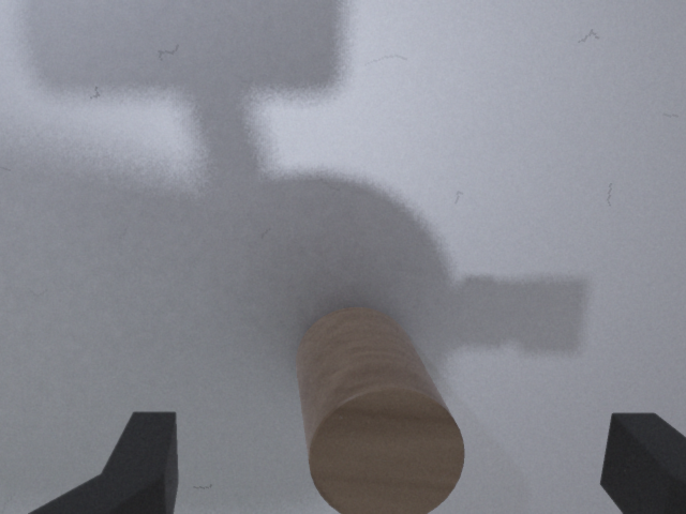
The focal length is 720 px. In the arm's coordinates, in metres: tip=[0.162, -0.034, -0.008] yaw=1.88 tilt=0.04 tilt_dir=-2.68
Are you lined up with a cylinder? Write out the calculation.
Cylinder: pixel (374, 418)
Where the gripper would land: (335, 291)
Error right in the picture ≈ 0.003 m
Error up in the picture ≈ -0.013 m
Picture right, in the arm's axes = (cos(yaw), sin(yaw)) = (cos(1.88), sin(1.88)) = (-0.304, 0.953)
Picture up, in the arm's axes = (-sin(yaw), cos(yaw)) = (-0.953, -0.304)
Move = error right × picture right + error up × picture up = 0.003 × (-0.304, 0.953) + (-0.013) × (-0.953, -0.304) = (0.011, 0.007) m
Goal = tip + move = (0.162, -0.034) + (0.011, 0.007) = (0.173, -0.027) m
Length of the move = √(0.011² + 0.007²) = 0.013 m
Lined up (within 0.02 m)? 0.013 < 0.02, so yes
